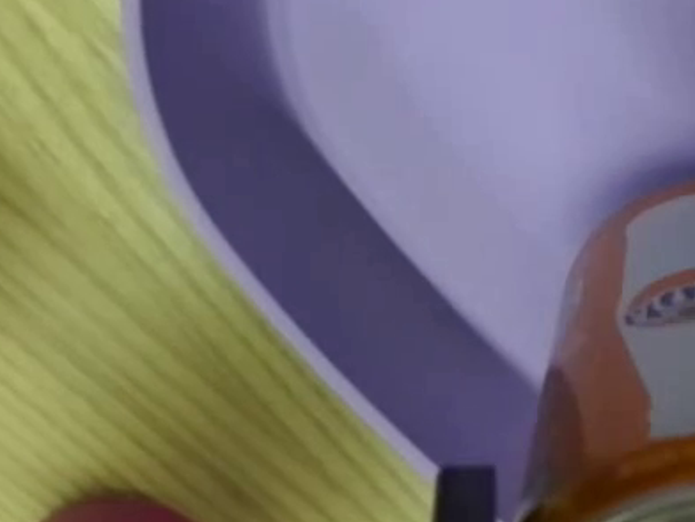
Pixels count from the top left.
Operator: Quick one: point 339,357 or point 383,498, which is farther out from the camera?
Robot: The farther one is point 383,498.
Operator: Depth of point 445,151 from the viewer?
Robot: Depth: 248mm.
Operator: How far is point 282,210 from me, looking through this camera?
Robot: Roughly 245mm from the viewpoint.
